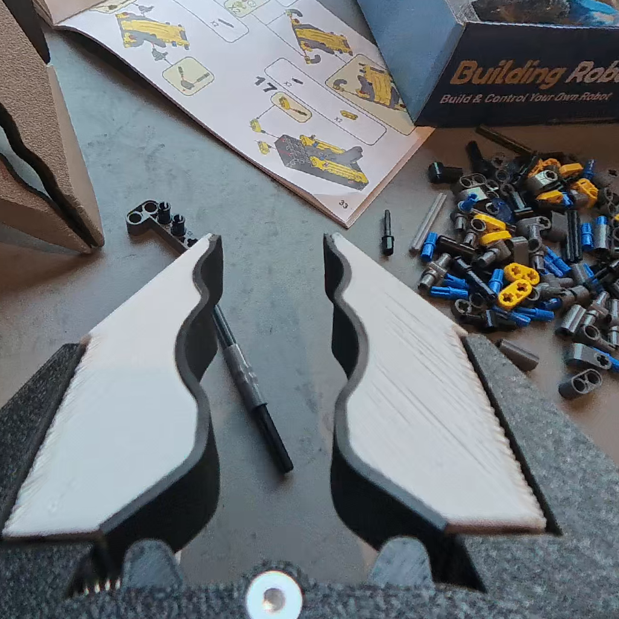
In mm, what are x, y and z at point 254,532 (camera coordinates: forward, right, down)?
(155, -18, 69)

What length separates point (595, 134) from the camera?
11.61 inches

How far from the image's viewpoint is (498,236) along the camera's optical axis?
0.750ft

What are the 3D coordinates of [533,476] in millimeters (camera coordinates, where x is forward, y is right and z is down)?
(73, 32, 23)

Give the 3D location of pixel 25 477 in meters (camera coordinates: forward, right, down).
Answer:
(0.067, -0.040, 0.024)

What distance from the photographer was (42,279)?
0.175 metres

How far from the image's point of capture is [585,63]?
0.247 metres

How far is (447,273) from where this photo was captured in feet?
0.700

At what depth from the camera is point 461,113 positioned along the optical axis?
25.9 cm

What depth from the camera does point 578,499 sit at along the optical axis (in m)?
0.070

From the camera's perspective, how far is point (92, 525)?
2.45 inches

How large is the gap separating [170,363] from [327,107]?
0.204 metres

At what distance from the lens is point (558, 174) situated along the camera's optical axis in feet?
0.843
